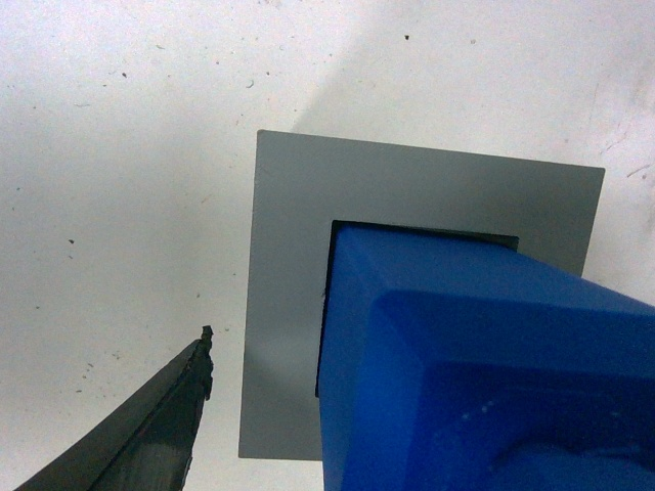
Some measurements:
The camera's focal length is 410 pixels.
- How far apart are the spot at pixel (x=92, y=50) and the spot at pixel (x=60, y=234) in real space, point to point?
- ~8.1 centimeters
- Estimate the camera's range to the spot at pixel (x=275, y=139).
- ~10.4 centimeters
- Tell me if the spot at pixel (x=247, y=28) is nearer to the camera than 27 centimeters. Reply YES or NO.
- YES
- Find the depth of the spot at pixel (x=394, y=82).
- ~17.8 centimeters
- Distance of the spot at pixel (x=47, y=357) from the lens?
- ~19.0 centimeters
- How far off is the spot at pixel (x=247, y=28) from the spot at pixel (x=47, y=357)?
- ~17.6 centimeters
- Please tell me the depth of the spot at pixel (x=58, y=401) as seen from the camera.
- ~19.4 centimeters
